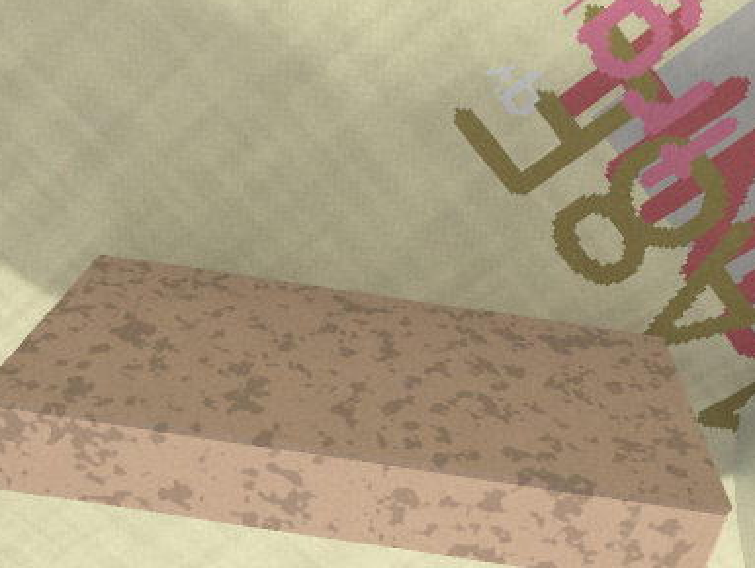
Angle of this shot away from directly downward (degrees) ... 28
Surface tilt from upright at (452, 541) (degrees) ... 90
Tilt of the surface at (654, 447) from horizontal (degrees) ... 90
